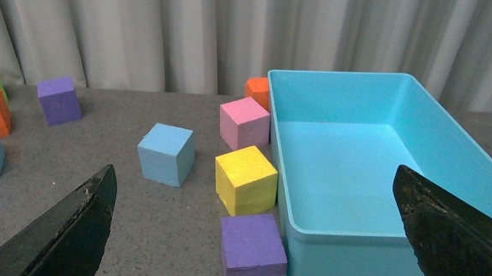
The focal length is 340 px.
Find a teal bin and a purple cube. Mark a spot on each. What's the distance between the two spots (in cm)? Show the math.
Teal bin: pixel (356, 176), depth ~ 49.7 cm
Purple cube: pixel (253, 253), depth ~ 32.0 cm
Offset in the image plane ~ 17.2 cm
Depth offset = 49.7 - 32.0 = 17.7 cm
Straight-line distance = sqrt(offset in the image plane**2 + depth offset**2) = sqrt(17.2**2 + 17.7**2) = 24.7 cm
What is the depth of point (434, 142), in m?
0.474
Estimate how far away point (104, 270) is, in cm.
36.8
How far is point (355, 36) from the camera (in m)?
0.692
